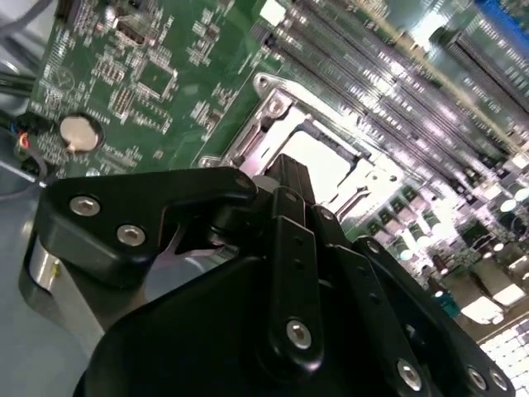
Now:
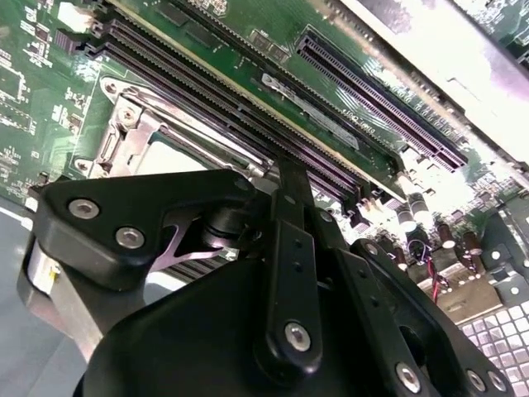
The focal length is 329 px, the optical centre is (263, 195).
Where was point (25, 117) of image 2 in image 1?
[162, 115]
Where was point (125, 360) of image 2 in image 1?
on the gripper
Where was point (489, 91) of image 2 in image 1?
out of view
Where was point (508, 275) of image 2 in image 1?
out of view
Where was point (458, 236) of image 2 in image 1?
out of view
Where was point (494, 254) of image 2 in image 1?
out of view
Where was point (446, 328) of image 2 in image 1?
on the gripper
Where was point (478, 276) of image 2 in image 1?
out of view
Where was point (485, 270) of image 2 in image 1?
out of view
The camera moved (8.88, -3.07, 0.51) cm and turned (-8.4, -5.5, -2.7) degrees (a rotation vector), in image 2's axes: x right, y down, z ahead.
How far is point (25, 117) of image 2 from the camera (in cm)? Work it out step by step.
In image 1: (162, 115)
Lens distortion: small
Without the rotation = (162, 115) rotated by (8.4, 5.5, 2.7) degrees = (197, 60)
Disparity in x = 197 - 25 = 172 px
Pixels from centre = 197 - 263 = -66 px
Depth = (focal length * move right - pixels from centre * move ahead) / disparity = (329 * 8.88 - (-66) * 0.51) / 172 = (2921.52 - (-33.66)) / 172 = 2955.18 / 172 = 17.2 cm
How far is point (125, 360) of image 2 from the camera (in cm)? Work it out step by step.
In image 1: it moves with the camera, so can't triangulate
Estimated depth ~ 5.4 cm
